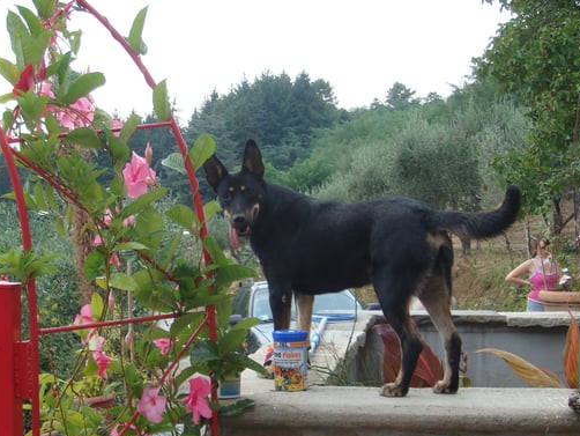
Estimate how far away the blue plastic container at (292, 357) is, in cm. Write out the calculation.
Edge pixels: (291, 329), (288, 391)
True span ≈ 25.5 cm
Span in the image = √((291 - 288)² + (391 - 329)²) = 62 px
Focal length ≈ 770 px
Depth = focal length × true span / span in the image = 770 × 25.5 / 62 = 316.7 cm
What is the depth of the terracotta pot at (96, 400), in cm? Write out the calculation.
Edge pixels: (84, 403), (113, 399)
True span ≈ 13.7 cm
Span in the image = √((113 - 84)² + (403 - 399)²) = 29 px
Depth = focal length × true span / span in the image = 770 × 13.7 / 29 = 363.8 cm
